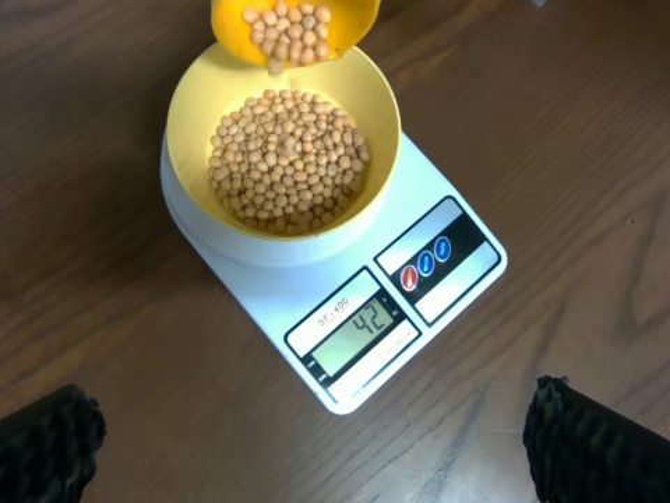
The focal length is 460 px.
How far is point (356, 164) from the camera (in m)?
0.266
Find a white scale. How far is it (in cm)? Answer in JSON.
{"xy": [351, 295], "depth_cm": 27.7}
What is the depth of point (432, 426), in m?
0.283
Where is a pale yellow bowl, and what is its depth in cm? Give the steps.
Pixel: (221, 81)
Edge pixels: (166, 140), (399, 145)
Apparent size = √((399 - 166)² + (145 - 140)²) = 233 px
Physical size ≈ 11.8 cm
Distance = focal length × physical size / apparent size = 460 × 11.8 / 233 = 23.3 cm
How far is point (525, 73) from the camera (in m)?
0.340
